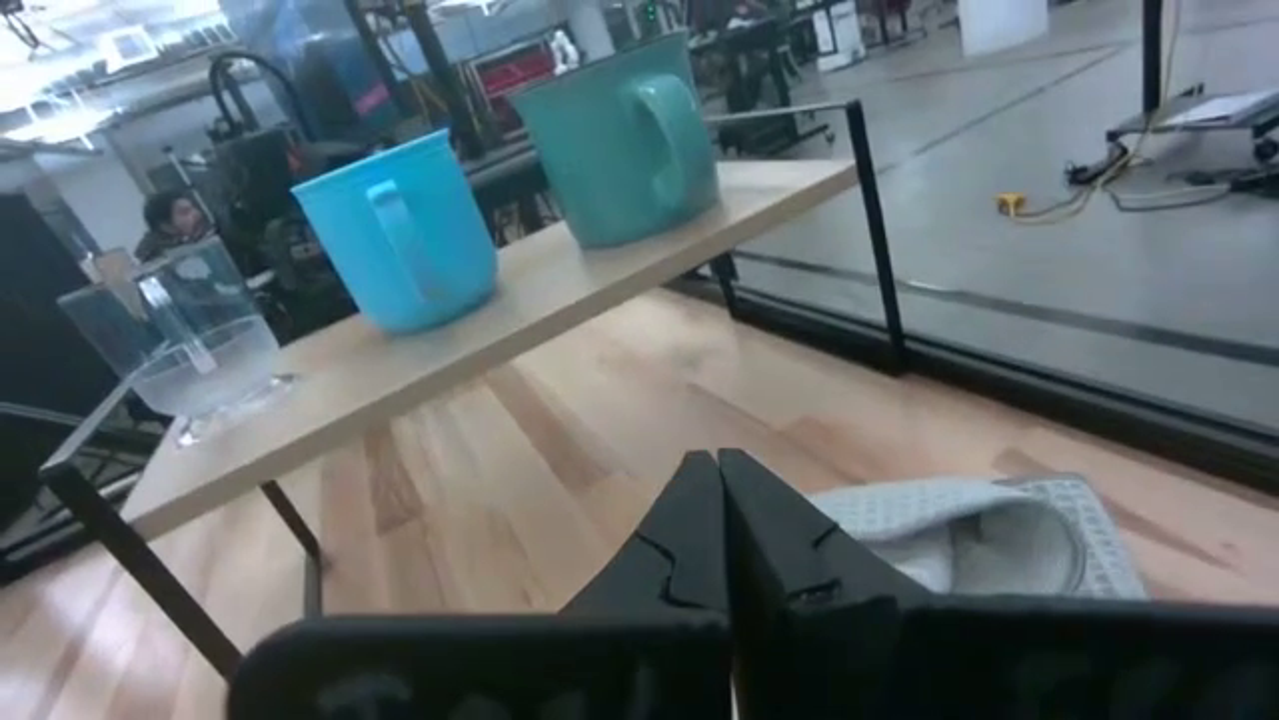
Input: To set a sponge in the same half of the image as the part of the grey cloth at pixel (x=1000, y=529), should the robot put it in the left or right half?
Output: right
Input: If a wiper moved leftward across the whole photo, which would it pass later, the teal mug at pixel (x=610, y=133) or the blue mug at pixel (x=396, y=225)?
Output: the blue mug
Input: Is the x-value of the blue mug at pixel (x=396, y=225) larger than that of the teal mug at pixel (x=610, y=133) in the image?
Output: no
